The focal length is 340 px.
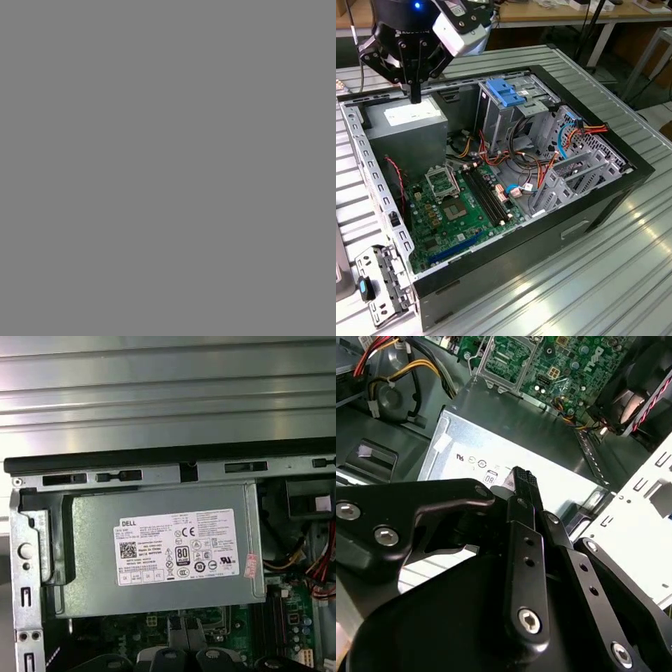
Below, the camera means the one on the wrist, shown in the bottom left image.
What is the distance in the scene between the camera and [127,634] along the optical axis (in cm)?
34.8

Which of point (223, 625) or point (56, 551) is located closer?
point (56, 551)

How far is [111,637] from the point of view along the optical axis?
1.142ft

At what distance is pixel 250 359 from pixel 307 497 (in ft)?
0.75

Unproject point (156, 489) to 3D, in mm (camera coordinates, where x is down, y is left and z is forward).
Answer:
(-9, 8, 216)

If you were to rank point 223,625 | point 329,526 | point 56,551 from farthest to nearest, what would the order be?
point 223,625, point 329,526, point 56,551

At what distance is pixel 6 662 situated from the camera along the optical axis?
0.36 metres

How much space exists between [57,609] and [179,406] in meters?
0.26

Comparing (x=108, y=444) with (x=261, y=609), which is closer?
(x=261, y=609)

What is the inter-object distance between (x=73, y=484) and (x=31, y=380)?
23.2 centimetres

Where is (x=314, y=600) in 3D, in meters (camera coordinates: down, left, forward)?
(0.104, -0.157, 0.366)

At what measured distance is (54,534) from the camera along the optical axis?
204 mm

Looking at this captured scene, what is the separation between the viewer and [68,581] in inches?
8.26

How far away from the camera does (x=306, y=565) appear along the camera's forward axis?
0.35 m

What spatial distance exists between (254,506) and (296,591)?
184 millimetres

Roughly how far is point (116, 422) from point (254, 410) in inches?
6.15

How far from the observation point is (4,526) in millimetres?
367

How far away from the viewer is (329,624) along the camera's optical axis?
371 millimetres

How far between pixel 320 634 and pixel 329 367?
0.30 m

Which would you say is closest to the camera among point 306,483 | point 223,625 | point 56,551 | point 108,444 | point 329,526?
point 56,551

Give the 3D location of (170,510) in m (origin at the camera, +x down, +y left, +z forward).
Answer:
(0.004, -0.002, 0.217)

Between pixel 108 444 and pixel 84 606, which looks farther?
pixel 108 444

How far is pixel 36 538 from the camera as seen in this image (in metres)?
0.20
